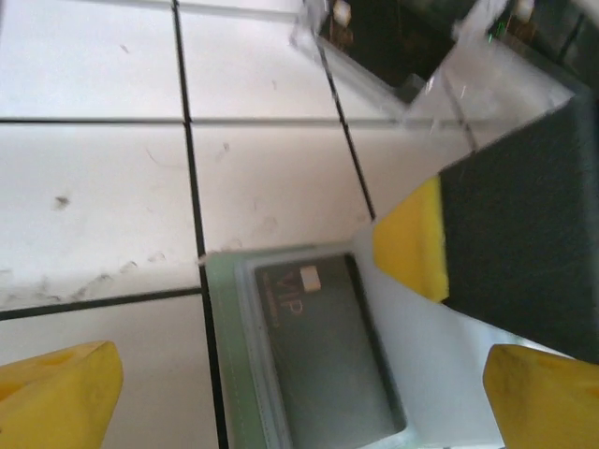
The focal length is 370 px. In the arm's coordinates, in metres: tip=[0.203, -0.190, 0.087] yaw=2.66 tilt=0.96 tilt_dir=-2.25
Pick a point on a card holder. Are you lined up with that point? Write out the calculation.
Card holder: at (225, 354)
Spot straight below the gripper: (251, 383)
Offset right in the image ≈ -0.012 m
Offset up in the image ≈ 0.012 m
Image right, in the arm's axes = (cos(yaw), sin(yaw)) = (cos(2.66), sin(2.66)) = (-0.886, 0.463)
Image up, in the arm's axes = (-sin(yaw), cos(yaw)) = (-0.463, -0.886)
Move = offset right · image right + offset up · image up = -0.012 · (-0.886, 0.463) + 0.012 · (-0.463, -0.886) = (0.005, -0.016) m
New position = tip + move = (0.203, -0.190) + (0.005, -0.016) = (0.208, -0.206) m
Length of the move = √(0.005² + (-0.016)²) = 0.017 m
Lined up (within 0.02 m)? 0.017 < 0.02, so yes
